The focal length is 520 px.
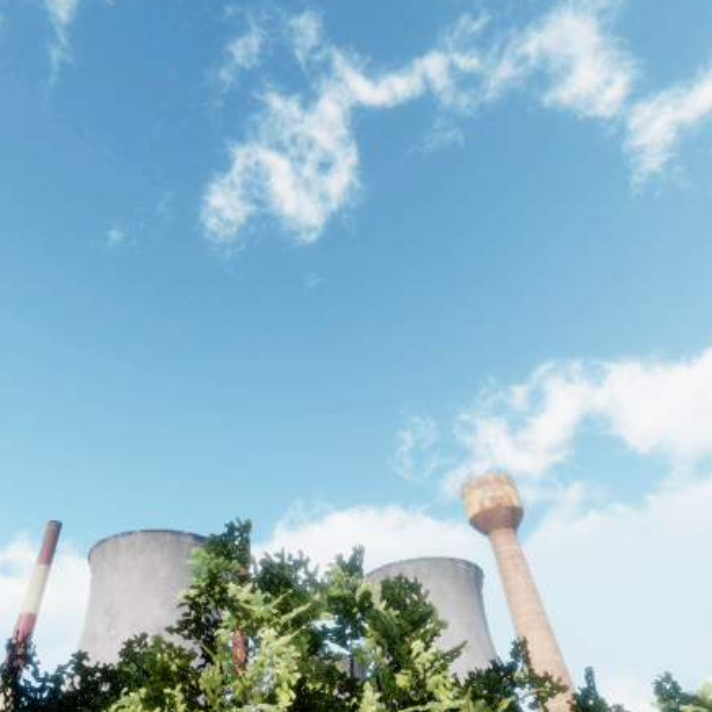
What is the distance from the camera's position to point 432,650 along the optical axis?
14.1 meters

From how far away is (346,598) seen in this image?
15980mm

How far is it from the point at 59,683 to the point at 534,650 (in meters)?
63.4

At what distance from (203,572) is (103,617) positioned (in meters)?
76.1

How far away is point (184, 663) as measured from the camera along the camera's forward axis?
436 inches

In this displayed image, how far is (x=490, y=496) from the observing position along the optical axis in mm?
72061

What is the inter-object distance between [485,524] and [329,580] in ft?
199

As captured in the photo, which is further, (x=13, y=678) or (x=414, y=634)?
(x=414, y=634)

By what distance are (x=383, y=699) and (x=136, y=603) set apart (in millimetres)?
71138

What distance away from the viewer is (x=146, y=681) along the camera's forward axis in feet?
61.4

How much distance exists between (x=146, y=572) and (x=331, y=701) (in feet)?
245

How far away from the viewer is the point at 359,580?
16.0m

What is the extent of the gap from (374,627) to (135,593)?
240 ft

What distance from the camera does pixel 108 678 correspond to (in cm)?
1831

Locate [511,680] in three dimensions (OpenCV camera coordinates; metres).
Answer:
(5.72, 12.26, 20.01)

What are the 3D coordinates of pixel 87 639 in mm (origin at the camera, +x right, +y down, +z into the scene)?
(-39091, 41258, 70543)

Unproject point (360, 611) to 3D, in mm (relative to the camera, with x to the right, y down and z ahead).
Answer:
(73, 7925, 15970)

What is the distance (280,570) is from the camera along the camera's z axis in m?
12.9

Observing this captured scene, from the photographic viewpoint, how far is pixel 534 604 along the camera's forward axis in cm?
6389
